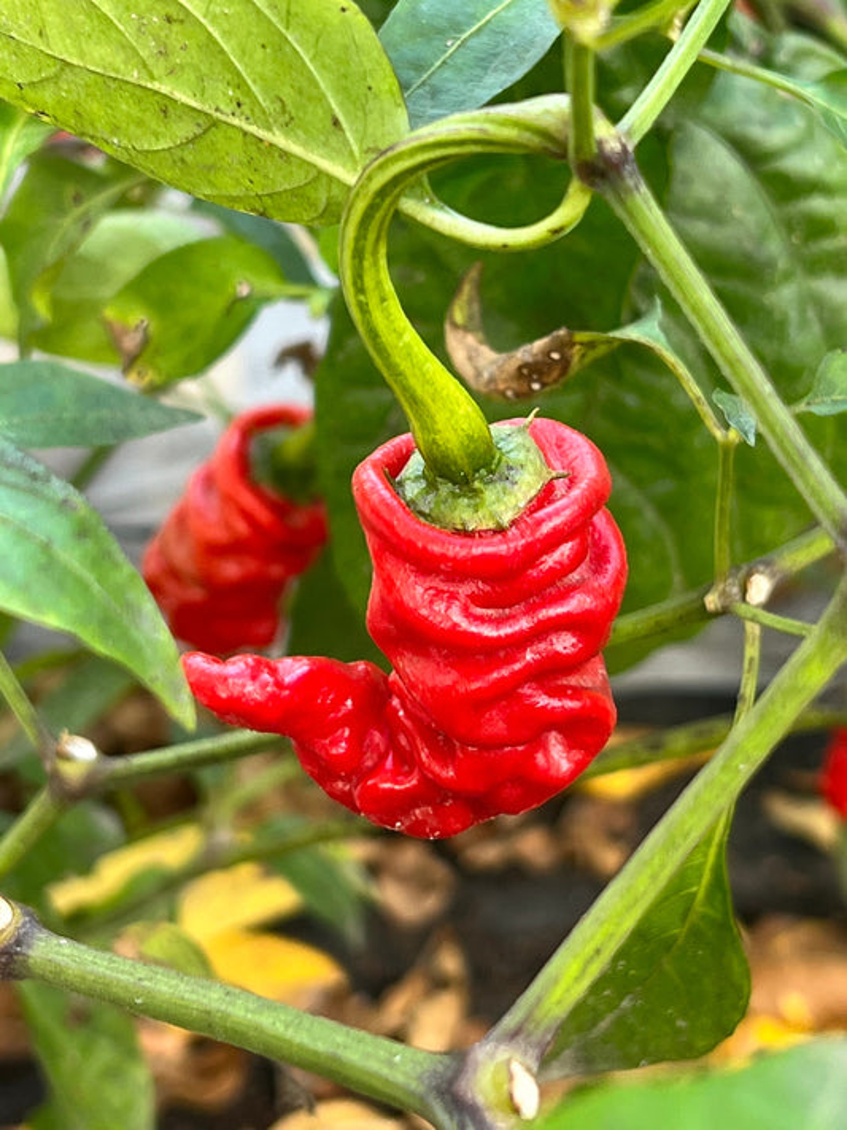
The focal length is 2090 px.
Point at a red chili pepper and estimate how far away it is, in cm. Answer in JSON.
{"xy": [455, 655], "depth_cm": 25.0}
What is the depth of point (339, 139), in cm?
23.6
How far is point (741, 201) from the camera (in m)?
0.329
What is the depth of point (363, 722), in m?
0.264
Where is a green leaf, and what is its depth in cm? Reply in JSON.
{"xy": [663, 979], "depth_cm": 27.2}
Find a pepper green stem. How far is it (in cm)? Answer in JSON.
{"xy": [374, 285], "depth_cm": 23.0}
